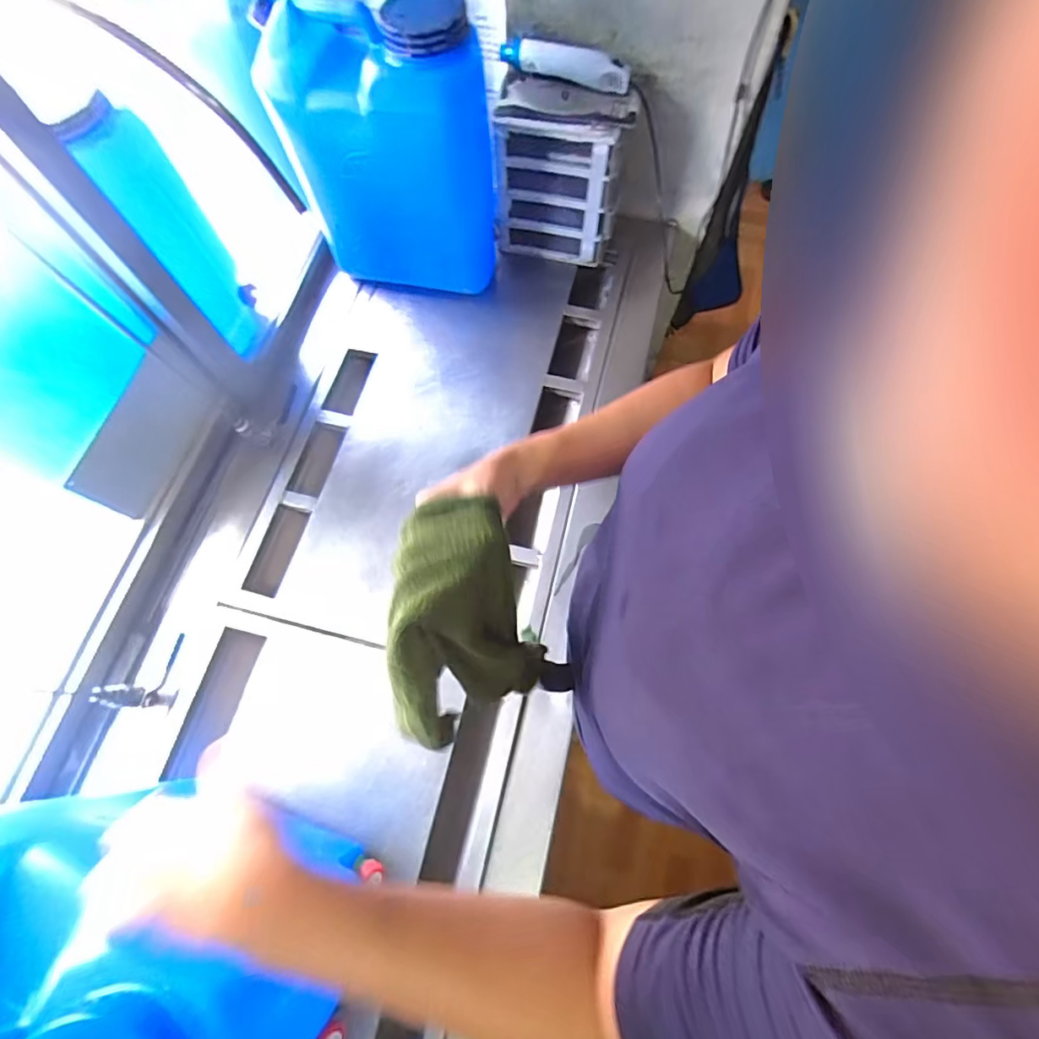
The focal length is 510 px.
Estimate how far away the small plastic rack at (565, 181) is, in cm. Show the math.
Edge pixels: (567, 84), (534, 256)
Actual size ~ 34.0 cm
Size in the image = sqrt((567 - 534)**2 + (256 - 84)**2) = 175 px
Depth = focal length * actual size / size in the image = 510 * 34.0 / 175 = 99.1 cm
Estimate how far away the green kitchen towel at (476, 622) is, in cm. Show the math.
Edge pixels: (446, 497), (446, 747)
Actual size ~ 20.0 cm
Size in the image = 747 - 497 = 250 px
Depth = focal length * actual size / size in the image = 510 * 20.0 / 250 = 40.8 cm
